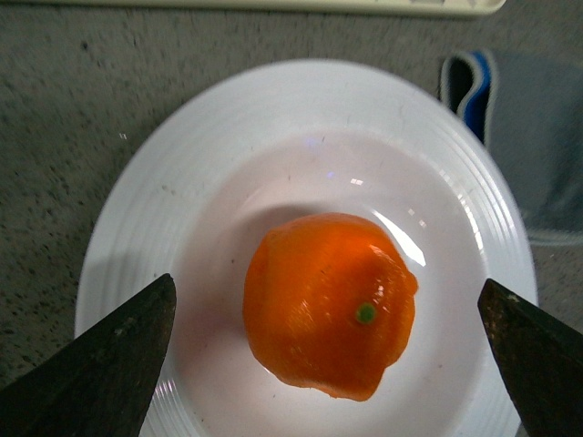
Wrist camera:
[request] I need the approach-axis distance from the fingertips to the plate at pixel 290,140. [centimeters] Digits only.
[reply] 8.4
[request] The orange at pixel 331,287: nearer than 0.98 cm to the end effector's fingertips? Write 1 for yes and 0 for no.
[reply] 0
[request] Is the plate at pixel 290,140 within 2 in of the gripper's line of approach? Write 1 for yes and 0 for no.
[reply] 1
